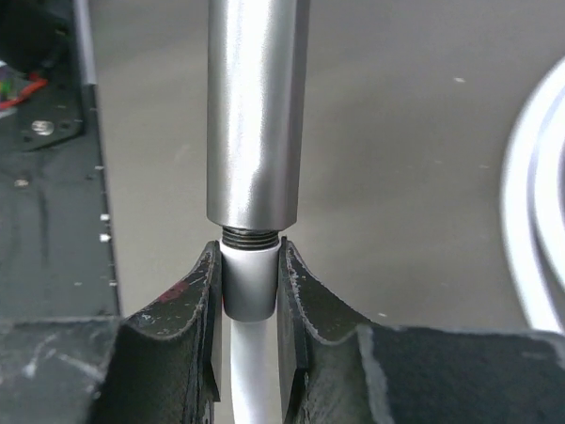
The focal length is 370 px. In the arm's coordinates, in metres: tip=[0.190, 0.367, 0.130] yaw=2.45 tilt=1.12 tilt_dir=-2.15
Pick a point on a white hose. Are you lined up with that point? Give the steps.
White hose: at (530, 194)
Spot straight below the gripper: (254, 251)
Error right in the image ≈ 0.146 m
Error up in the image ≈ 0.040 m
Image right, in the arm's axes = (cos(yaw), sin(yaw)) = (cos(2.45), sin(2.45)) = (-0.770, 0.638)
Image up, in the arm's axes = (-sin(yaw), cos(yaw)) = (-0.638, -0.770)
Move = error right × image right + error up × image up = 0.146 × (-0.770, 0.638) + 0.040 × (-0.638, -0.770) = (-0.138, 0.062) m
Target = tip + move = (0.190, 0.367) + (-0.138, 0.062) = (0.052, 0.429) m
Distance to move = √((-0.138)² + 0.062²) = 0.151 m
Lined up (within 0.02 m)? 0.151 ≥ 0.02, so no
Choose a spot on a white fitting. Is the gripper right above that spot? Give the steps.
White fitting: at (248, 269)
Spot straight below the gripper: (254, 251)
Error right in the image ≈ 0.005 m
Error up in the image ≈ -0.009 m
Image right, in the arm's axes = (cos(yaw), sin(yaw)) = (cos(2.45), sin(2.45)) = (-0.770, 0.638)
Image up, in the arm's axes = (-sin(yaw), cos(yaw)) = (-0.638, -0.770)
Move = error right × image right + error up × image up = 0.005 × (-0.770, 0.638) + (-0.009) × (-0.638, -0.770) = (0.002, 0.010) m
Target = tip + move = (0.190, 0.367) + (0.002, 0.010) = (0.192, 0.377) m
Distance to move = √(0.002² + 0.010²) = 0.010 m
Lined up (within 0.02 m)? 0.010 < 0.02, so yes
